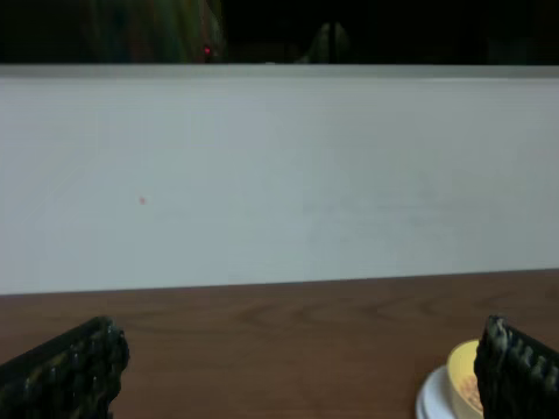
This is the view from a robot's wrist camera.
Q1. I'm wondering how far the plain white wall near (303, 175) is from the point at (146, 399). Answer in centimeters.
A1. 38.5 cm.

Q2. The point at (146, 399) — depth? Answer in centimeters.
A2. 45.0 cm.

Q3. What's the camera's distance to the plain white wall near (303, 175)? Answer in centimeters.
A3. 62.9 cm.

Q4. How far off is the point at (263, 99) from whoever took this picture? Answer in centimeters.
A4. 58.8 cm.

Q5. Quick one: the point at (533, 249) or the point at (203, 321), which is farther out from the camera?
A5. The point at (533, 249).

